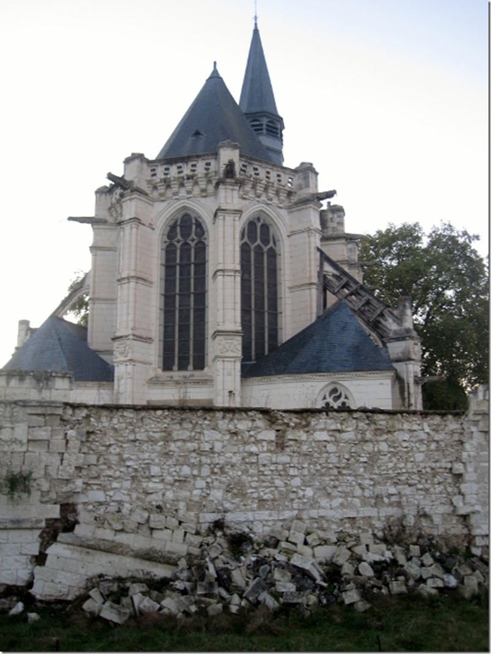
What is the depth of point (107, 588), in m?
6.605
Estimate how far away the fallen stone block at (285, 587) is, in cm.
667.6
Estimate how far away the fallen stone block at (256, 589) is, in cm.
657.0
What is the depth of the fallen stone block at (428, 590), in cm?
704.7
